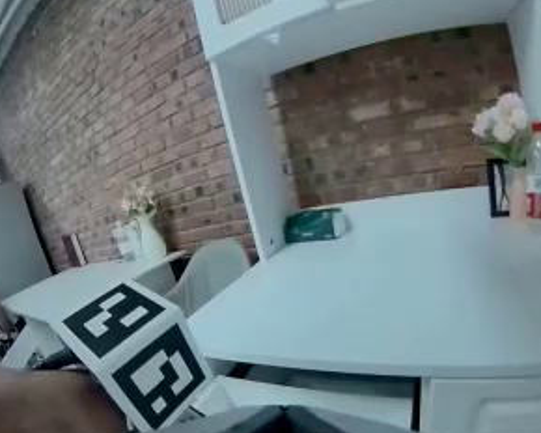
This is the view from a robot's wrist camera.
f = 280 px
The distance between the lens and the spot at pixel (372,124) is 82.7 cm.
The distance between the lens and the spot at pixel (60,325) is 14.8 cm.
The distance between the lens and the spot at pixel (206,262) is 107.6 cm.
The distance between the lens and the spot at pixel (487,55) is 63.5 cm.
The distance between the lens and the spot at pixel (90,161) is 144.6 cm.
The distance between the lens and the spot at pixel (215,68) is 66.3 cm.
